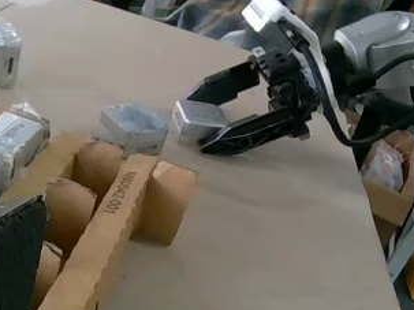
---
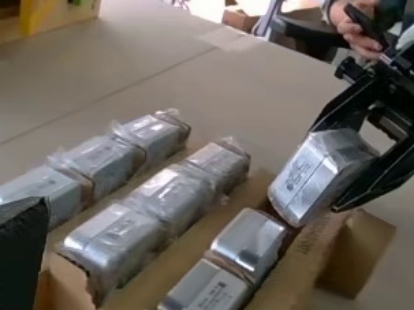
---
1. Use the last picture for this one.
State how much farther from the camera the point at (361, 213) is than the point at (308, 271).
I'd say 3.9 centimeters.
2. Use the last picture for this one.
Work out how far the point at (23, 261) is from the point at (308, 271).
My estimate is 19.0 centimeters.
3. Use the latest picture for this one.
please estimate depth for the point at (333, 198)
The depth is 26.9 centimeters.
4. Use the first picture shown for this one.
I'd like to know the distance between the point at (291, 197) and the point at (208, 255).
~11.0 centimeters
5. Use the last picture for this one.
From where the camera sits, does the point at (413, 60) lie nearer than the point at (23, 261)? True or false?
false
